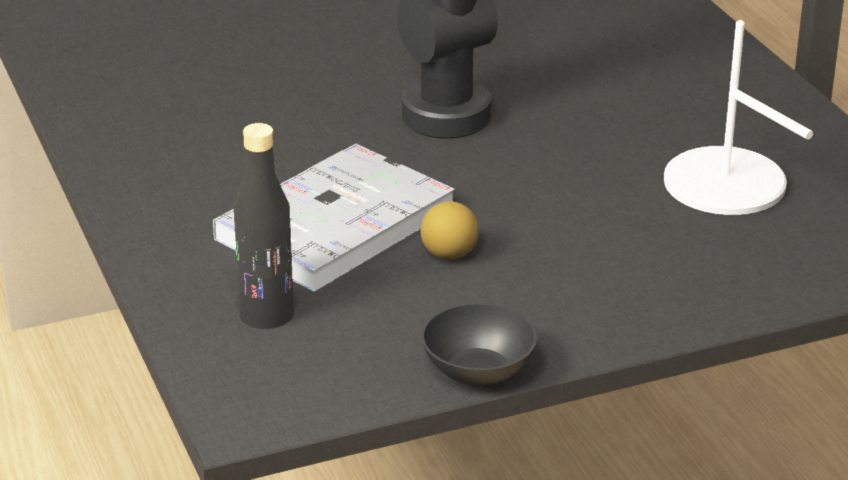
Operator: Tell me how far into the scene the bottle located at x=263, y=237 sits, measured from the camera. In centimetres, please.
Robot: Roughly 210 centimeters from the viewpoint.
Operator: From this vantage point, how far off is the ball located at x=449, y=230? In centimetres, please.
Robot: The depth is 224 centimeters.
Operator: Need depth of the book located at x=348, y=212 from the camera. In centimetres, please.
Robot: Maybe 232 centimeters.
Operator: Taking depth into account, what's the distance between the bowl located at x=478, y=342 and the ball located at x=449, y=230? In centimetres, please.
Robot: About 17 centimeters, straight-line.
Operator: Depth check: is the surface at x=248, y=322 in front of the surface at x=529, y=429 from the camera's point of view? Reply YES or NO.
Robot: YES.
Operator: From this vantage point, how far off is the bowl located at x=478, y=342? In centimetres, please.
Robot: The depth is 213 centimeters.
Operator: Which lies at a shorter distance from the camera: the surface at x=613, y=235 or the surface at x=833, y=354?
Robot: That's the surface at x=613, y=235.
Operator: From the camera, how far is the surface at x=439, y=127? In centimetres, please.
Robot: Looks like 251 centimeters.
